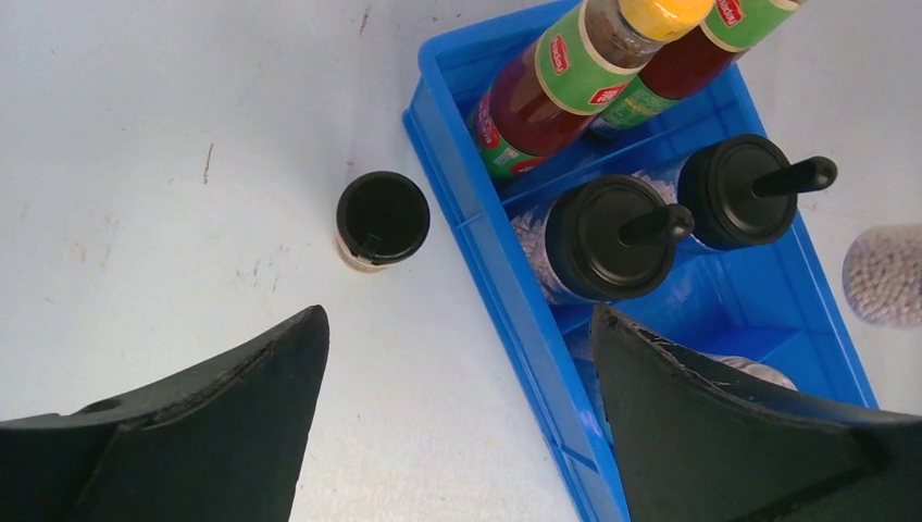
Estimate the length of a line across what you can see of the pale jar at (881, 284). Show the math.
Real span ≈ 5.7 cm
Opposite edges: (881, 226), (881, 326)
Span in pixels = 326 − 226 = 100 px
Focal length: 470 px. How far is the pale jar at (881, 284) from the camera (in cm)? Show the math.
Distance = focal length × real span / span in pixels = 470 × 5.7 / 100 = 26.8 cm
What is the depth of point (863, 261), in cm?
25.5
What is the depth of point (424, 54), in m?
0.24
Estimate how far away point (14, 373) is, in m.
0.25
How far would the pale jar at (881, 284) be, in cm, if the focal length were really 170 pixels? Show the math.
Distance = focal length × real span / span in pixels = 170 × 5.7 / 100 = 9.7 cm
